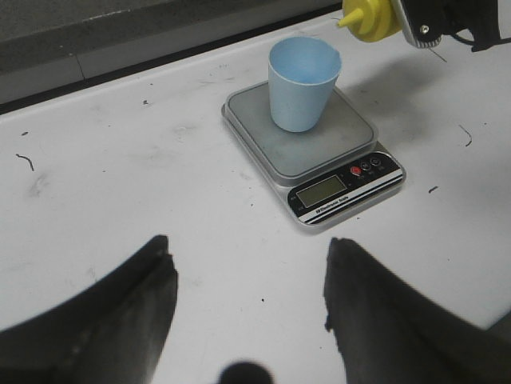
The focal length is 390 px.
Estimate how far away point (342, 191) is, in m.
0.423
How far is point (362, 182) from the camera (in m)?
0.432
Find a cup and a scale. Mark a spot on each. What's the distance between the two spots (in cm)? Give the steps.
Cup: pixel (304, 66), depth ≈ 43.5 cm
Scale: pixel (329, 171), depth ≈ 43.6 cm
Gap across the image ≈ 12.0 cm
Depth gap = 43.6 - 43.5 = 0.1 cm
Distance = sqrt(gap across the image^2 + depth gap^2) = sqrt(12.0^2 + 0.1^2) = 12.0 cm
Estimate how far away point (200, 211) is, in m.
0.424
